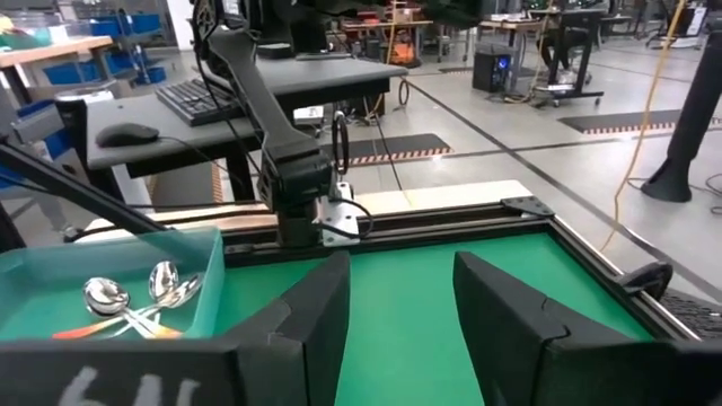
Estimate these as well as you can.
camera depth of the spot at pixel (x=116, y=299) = 0.42 meters
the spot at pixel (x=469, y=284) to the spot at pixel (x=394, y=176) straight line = 2.85 meters
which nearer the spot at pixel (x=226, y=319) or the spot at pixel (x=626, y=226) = The spot at pixel (x=226, y=319)
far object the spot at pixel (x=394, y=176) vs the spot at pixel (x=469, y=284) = The spot at pixel (x=394, y=176)
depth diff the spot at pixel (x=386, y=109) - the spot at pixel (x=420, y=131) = 0.82 meters
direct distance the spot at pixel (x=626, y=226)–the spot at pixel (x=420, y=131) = 2.14 meters
